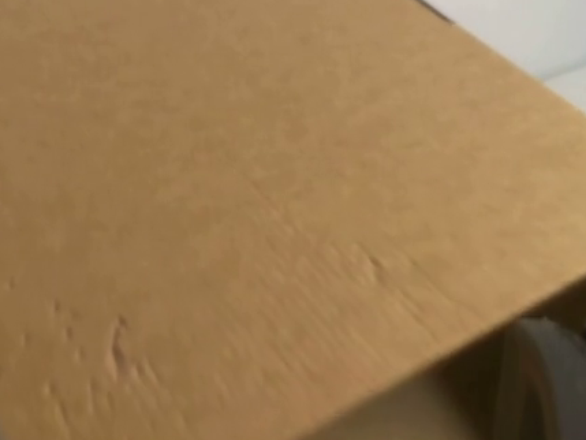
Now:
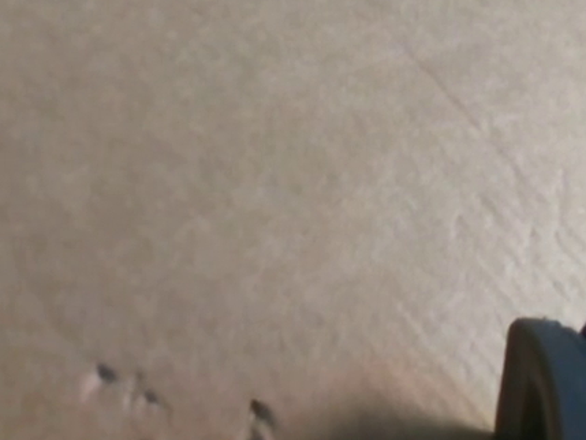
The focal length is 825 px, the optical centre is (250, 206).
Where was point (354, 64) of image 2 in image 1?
[211, 185]
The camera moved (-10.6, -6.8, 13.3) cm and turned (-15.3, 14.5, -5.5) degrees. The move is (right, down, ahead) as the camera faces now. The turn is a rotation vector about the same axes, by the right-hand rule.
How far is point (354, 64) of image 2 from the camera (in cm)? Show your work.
Match in image 1: (211, 185)
Lens distortion: small
With the camera's turn undone = (211, 185) rotated by (15.3, -14.5, 5.5) degrees = (0, -65)
Shift in x = 0 - 354 = -354 px
Pixels from centre = 0 - 250 = -250 px
Depth = (focal length * move right - pixels from centre * move ahead) / shift = (825 * (-10.6) - (-250) * 13.3) / (-354) = (-8745 - (-3325)) / (-354) = -5420 / (-354) = 15.3 cm
